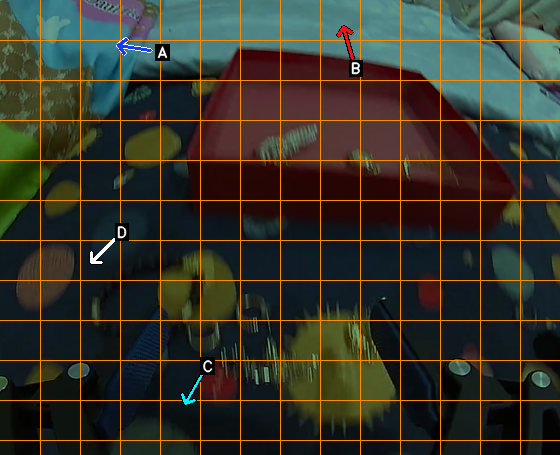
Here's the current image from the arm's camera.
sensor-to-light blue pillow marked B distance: 53 cm.
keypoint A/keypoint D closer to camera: Keypoint D.
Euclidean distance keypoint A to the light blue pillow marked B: 43 cm.
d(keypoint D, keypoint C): 11 cm.
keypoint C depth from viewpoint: 13 cm.
